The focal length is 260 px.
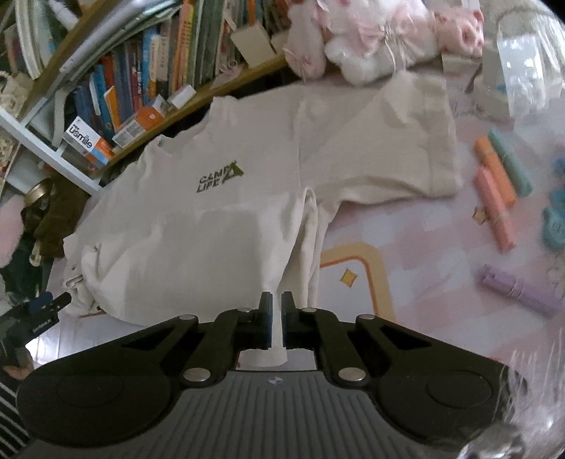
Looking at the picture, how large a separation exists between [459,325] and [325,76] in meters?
0.364

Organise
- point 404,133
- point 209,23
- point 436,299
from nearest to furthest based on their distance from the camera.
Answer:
point 436,299
point 404,133
point 209,23

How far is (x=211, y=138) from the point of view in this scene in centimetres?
38.9

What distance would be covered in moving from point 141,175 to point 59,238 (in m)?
0.353

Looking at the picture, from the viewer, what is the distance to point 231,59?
0.410 meters

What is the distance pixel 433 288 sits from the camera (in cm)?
16.4

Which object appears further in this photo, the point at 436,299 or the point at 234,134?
the point at 234,134

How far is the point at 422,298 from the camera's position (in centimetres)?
16.5

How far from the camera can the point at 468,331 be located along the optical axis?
13.7 cm

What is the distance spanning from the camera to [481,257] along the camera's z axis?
15.3 cm

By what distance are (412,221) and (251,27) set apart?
0.376 meters

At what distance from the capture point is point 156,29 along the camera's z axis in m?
0.352

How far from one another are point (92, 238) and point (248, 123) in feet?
1.308

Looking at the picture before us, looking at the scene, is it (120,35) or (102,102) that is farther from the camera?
(102,102)

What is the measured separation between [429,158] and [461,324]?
152 millimetres

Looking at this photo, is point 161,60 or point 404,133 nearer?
point 404,133

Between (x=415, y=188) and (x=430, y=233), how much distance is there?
0.041 meters

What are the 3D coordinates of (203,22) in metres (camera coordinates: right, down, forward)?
(-0.125, -0.379, 0.344)

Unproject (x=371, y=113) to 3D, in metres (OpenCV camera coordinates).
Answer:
(0.109, -0.135, 0.256)

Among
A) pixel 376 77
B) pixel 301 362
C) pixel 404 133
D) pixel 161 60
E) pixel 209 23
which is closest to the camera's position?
pixel 301 362

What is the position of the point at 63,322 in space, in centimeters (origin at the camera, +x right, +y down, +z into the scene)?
(-44.5, 18.4, 40.5)

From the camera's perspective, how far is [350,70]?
27.1 cm

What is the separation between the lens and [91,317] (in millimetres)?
345
